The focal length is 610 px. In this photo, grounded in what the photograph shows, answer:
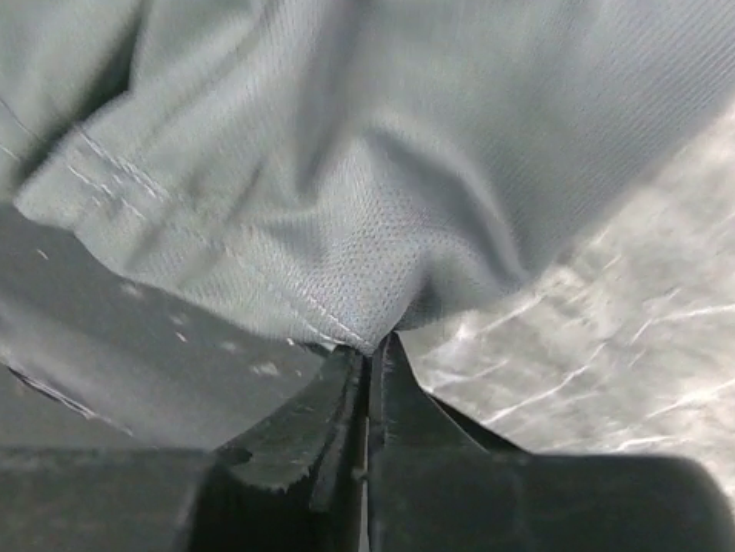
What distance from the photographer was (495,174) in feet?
0.423

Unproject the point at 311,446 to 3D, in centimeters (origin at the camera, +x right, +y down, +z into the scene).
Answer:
(-0.7, 2.2, 8.0)

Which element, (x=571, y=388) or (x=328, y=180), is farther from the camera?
(x=571, y=388)

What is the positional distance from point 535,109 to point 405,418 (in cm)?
7.1

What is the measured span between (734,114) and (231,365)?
0.140 metres

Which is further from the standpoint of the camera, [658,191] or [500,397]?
[500,397]

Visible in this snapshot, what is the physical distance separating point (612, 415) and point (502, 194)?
7.2 centimetres

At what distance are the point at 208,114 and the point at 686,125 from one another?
99 mm

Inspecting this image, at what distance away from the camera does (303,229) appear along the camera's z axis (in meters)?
0.134

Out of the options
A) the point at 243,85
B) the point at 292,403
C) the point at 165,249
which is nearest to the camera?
the point at 292,403

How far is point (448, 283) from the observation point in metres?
0.134

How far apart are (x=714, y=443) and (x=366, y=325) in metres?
0.100

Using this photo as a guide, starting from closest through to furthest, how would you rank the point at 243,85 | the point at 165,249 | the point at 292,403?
1. the point at 292,403
2. the point at 243,85
3. the point at 165,249

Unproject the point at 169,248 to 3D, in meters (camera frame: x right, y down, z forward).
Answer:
(-0.046, -0.007, 0.144)

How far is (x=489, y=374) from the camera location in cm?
16.1

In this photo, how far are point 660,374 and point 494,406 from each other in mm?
44

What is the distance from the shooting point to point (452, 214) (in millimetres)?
128

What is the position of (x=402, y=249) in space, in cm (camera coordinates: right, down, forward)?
(0.7, -0.5, 12.7)

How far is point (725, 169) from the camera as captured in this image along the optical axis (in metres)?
0.125

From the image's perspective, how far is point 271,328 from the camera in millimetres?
145

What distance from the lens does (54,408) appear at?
19.9cm

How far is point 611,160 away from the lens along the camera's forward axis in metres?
0.124

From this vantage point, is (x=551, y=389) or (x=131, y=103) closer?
(x=131, y=103)
